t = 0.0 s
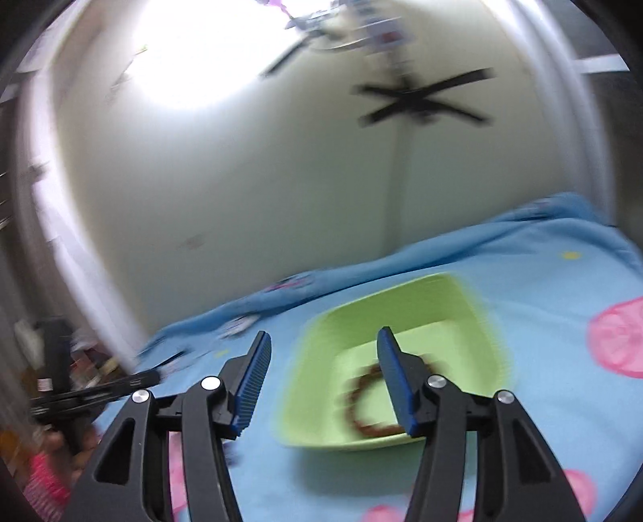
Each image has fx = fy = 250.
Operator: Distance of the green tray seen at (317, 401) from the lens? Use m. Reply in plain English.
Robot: The distance from the camera to the green tray seen at (317, 401) comes out to 0.211 m.
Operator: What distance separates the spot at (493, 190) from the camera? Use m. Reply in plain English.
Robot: The scene depth at the spot at (493, 190) is 0.310 m.
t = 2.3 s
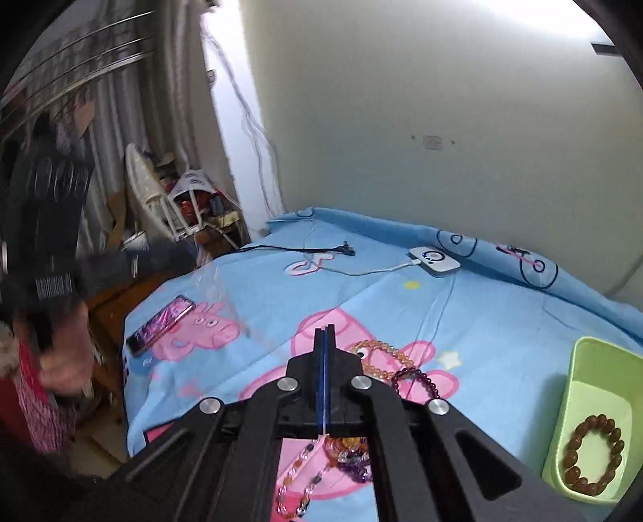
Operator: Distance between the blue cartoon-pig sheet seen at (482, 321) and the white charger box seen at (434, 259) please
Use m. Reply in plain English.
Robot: The Euclidean distance from the blue cartoon-pig sheet seen at (482, 321) to the white charger box seen at (434, 259) measures 0.157 m.
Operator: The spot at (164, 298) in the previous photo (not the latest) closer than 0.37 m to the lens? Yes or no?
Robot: No.
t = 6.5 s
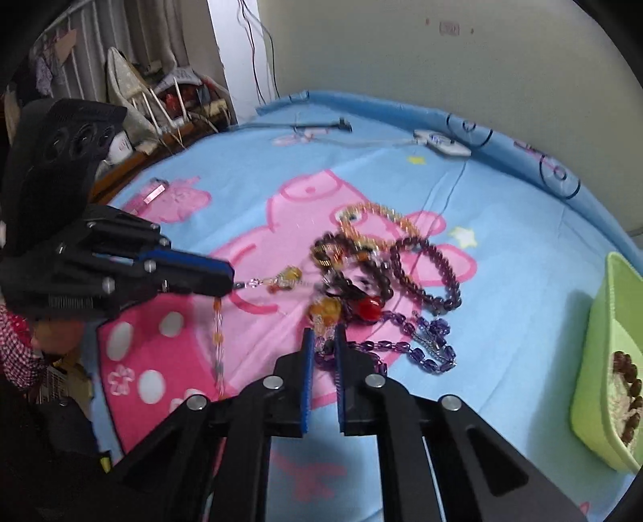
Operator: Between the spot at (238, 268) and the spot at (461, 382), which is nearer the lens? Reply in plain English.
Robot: Between the spot at (238, 268) and the spot at (461, 382), the nearer to the camera turns out to be the spot at (461, 382).
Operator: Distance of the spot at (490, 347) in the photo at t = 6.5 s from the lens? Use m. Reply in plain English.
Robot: The z-distance from the camera to the spot at (490, 347) in the photo at t = 6.5 s is 0.128 m.
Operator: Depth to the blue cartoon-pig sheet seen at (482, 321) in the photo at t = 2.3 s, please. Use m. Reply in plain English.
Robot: The blue cartoon-pig sheet seen at (482, 321) in the photo at t = 2.3 s appears at a camera distance of 0.266 m.
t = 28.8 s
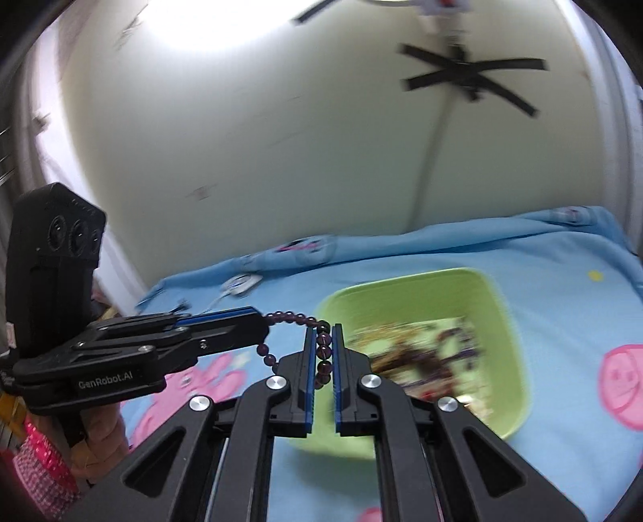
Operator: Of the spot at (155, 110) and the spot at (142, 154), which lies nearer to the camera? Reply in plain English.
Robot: Of the spot at (155, 110) and the spot at (142, 154), the lower depth value goes to the spot at (155, 110).
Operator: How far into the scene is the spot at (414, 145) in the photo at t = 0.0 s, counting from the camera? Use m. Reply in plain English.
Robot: The distance from the camera to the spot at (414, 145) in the photo at t = 0.0 s is 0.313 m.
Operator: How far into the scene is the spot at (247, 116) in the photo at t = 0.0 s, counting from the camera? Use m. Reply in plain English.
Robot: The spot at (247, 116) in the photo at t = 0.0 s is at a depth of 0.335 m.
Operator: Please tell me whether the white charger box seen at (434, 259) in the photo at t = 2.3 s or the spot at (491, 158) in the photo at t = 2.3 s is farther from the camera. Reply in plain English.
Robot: Of the white charger box seen at (434, 259) in the photo at t = 2.3 s and the spot at (491, 158) in the photo at t = 2.3 s, the one with the larger depth is the white charger box seen at (434, 259) in the photo at t = 2.3 s.
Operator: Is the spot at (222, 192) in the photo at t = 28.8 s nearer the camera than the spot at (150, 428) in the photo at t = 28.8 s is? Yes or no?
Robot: No.
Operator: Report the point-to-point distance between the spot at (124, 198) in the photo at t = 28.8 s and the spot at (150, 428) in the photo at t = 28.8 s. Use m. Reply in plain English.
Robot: In the real scene, the spot at (124, 198) in the photo at t = 28.8 s and the spot at (150, 428) in the photo at t = 28.8 s are separated by 0.601 m, point to point.
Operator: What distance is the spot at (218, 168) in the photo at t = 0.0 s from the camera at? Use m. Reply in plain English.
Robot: The distance between the lens and the spot at (218, 168) in the photo at t = 0.0 s is 0.389 m.
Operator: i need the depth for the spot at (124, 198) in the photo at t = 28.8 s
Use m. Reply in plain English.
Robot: The photo places the spot at (124, 198) in the photo at t = 28.8 s at a depth of 0.503 m.
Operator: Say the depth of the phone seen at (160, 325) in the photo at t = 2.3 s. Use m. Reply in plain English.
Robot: The estimated depth of the phone seen at (160, 325) in the photo at t = 2.3 s from the camera is 0.384 m.
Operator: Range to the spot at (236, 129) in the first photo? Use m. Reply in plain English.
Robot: The spot at (236, 129) in the first photo appears at a camera distance of 0.349 m.
